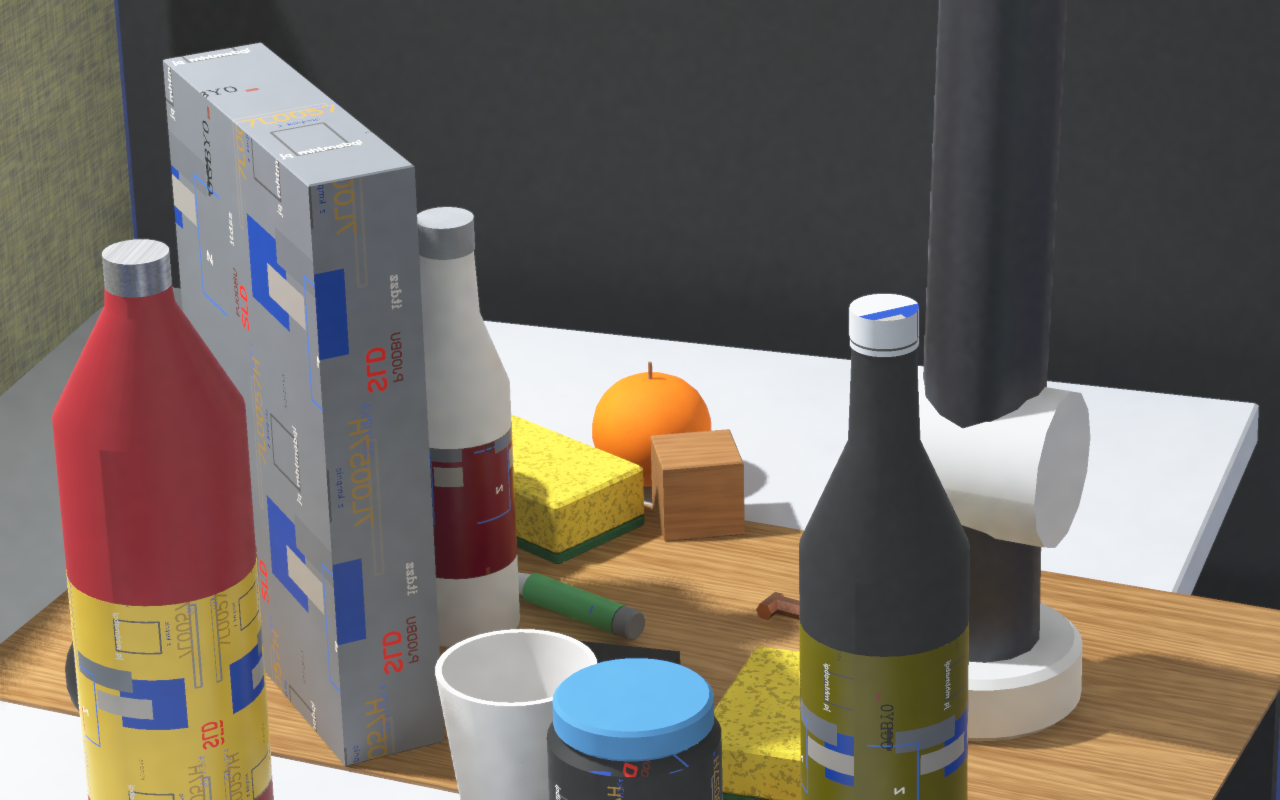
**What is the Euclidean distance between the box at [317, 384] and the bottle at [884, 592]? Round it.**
1 ft

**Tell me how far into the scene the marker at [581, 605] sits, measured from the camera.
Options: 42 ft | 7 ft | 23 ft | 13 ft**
7 ft

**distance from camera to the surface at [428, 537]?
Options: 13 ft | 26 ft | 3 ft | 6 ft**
6 ft

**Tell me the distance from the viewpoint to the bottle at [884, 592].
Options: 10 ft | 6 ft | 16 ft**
6 ft

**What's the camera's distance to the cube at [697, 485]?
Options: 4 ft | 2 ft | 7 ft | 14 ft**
7 ft

